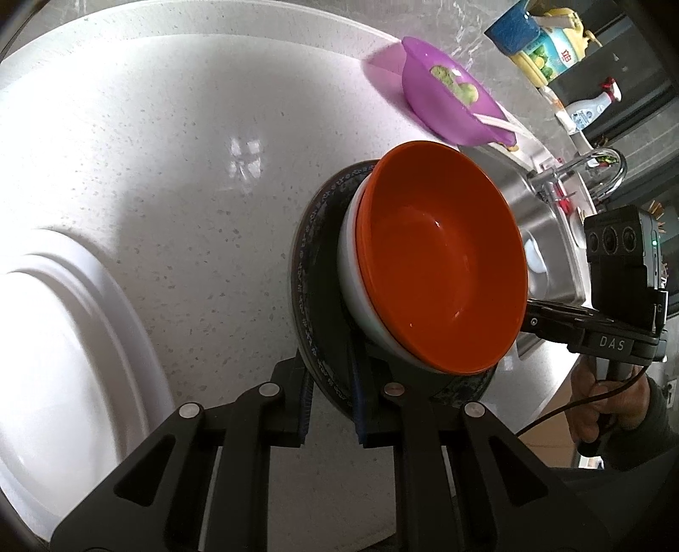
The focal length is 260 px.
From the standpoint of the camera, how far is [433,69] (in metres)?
0.264

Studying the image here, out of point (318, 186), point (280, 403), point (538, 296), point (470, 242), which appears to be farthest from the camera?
point (538, 296)

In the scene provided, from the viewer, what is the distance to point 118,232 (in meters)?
0.143

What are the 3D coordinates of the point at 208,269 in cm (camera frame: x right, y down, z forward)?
(-8.8, -0.6, 16.8)

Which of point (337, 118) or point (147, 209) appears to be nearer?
point (147, 209)

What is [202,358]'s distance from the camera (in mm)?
151

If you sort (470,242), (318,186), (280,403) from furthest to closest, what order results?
1. (318,186)
2. (470,242)
3. (280,403)

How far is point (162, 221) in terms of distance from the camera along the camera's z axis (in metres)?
0.161

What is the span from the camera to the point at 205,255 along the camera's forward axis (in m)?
0.170

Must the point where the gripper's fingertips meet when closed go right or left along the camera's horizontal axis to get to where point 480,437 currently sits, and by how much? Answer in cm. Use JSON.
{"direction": "right", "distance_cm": 4.1}

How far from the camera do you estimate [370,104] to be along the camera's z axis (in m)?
0.303

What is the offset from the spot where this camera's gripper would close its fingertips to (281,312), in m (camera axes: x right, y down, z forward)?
(-0.038, -0.010, 0.053)

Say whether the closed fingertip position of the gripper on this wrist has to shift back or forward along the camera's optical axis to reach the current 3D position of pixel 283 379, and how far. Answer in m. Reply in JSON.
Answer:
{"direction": "back", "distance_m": 0.042}

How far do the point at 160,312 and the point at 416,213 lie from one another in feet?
0.593

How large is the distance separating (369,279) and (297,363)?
43 mm

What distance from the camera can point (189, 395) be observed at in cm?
14.0

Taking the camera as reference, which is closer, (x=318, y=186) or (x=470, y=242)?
(x=470, y=242)

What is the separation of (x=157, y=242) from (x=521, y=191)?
3.201 feet

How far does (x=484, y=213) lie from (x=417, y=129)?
0.855 ft

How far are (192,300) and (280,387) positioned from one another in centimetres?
11.4

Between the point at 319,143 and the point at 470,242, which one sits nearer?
the point at 470,242

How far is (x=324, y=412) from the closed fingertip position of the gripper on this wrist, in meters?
0.078

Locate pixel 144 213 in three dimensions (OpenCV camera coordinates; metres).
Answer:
(-0.144, -0.049, 0.156)

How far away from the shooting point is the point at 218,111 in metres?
0.204

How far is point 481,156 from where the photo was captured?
578 mm

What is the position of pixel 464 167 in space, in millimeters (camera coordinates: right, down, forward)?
(78, -66, 132)

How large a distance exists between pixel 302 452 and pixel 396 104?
1.472ft
